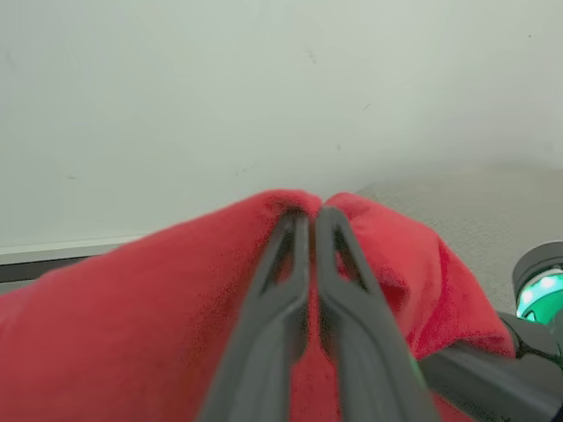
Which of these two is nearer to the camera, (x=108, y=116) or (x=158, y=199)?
(x=108, y=116)

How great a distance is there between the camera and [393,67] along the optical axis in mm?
854

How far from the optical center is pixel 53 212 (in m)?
0.72

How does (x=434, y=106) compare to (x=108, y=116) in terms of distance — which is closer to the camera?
(x=108, y=116)

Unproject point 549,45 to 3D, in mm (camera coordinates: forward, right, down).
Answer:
(1027, 623, -386)

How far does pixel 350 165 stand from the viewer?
963 millimetres

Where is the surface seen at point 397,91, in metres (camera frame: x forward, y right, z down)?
(0.895, 0.228, -0.236)

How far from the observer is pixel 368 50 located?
2.650 ft

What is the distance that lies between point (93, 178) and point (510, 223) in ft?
2.07

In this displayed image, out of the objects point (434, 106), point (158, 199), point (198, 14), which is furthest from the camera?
point (434, 106)

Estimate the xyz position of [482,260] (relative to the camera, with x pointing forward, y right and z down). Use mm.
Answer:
(574, 251, 61)

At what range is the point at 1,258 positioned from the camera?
727 mm

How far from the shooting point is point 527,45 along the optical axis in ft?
3.27

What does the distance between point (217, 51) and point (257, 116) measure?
0.456 ft

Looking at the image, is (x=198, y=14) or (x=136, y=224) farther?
(x=136, y=224)

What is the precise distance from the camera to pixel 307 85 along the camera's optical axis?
79.2 centimetres

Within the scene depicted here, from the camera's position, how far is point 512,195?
0.76 m

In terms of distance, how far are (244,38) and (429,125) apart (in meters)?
0.50

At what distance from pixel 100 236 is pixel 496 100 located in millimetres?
904

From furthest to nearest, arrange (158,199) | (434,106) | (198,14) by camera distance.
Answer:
(434,106) → (158,199) → (198,14)

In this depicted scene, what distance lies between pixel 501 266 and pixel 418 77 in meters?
0.47

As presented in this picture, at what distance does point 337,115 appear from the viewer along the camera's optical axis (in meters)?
0.86

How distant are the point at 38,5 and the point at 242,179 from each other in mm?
420
